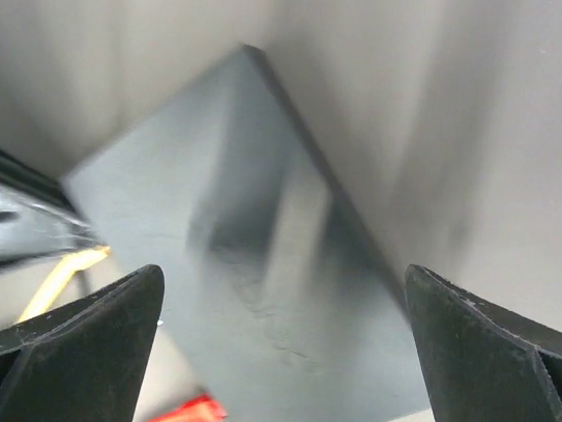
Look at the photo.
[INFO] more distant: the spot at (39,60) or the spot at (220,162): The spot at (39,60)
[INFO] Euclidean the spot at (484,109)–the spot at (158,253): 12 centimeters
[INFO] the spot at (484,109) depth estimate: 13 centimeters
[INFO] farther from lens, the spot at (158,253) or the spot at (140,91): The spot at (140,91)
